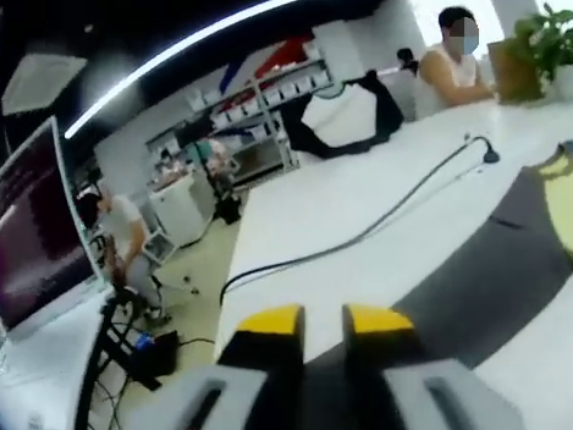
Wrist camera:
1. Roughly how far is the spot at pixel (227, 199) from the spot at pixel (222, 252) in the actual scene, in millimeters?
Approximately 1051 mm
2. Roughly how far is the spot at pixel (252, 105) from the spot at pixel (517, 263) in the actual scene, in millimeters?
Approximately 5009 mm
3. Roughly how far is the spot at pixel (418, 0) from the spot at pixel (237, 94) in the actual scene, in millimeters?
Approximately 3739 mm
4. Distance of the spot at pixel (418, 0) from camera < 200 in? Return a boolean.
True
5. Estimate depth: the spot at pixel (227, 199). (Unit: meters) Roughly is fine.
Approximately 3.45 m
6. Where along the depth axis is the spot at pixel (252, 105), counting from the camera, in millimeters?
Approximately 4602 mm
